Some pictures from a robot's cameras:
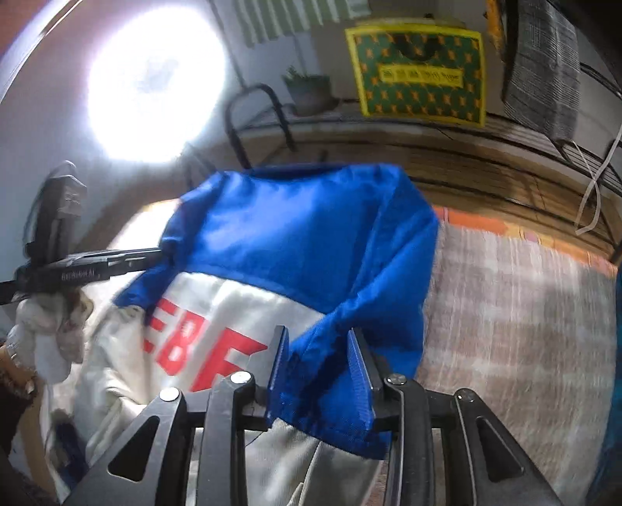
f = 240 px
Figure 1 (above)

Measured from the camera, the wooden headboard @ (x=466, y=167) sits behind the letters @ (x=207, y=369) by 539 mm.
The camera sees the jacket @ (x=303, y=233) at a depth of 171 mm.
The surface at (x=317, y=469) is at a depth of 89 mm.
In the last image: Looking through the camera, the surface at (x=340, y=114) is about 618 mm away.
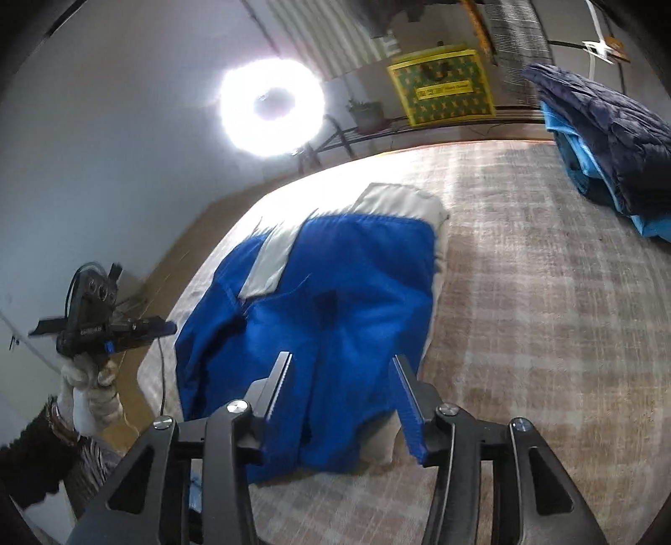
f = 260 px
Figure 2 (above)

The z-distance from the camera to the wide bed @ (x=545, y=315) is 163 mm.
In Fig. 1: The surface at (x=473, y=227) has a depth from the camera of 169 mm.
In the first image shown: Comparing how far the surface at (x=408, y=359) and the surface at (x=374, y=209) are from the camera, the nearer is the surface at (x=408, y=359).
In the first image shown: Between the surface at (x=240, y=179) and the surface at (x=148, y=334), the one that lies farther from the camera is the surface at (x=240, y=179).
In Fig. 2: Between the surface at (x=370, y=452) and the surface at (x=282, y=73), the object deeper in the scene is the surface at (x=282, y=73).
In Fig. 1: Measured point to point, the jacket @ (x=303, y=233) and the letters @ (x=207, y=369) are 117 mm apart.
